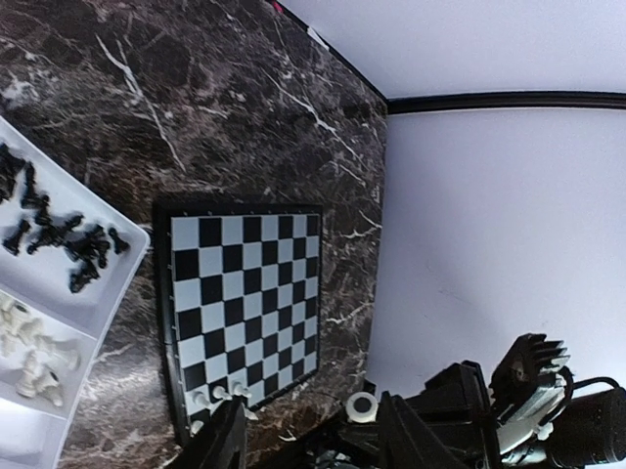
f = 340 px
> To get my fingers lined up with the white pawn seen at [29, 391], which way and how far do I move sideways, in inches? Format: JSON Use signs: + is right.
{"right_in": -9.0}
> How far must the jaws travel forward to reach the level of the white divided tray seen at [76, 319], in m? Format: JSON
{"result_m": 0.129}
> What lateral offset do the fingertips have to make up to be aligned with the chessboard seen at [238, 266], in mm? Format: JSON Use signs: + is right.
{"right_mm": -81}
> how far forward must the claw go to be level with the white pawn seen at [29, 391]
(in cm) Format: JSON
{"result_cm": 5.8}
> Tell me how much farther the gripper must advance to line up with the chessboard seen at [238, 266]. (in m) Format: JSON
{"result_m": 0.274}
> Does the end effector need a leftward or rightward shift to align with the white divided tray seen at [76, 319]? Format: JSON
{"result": "left"}
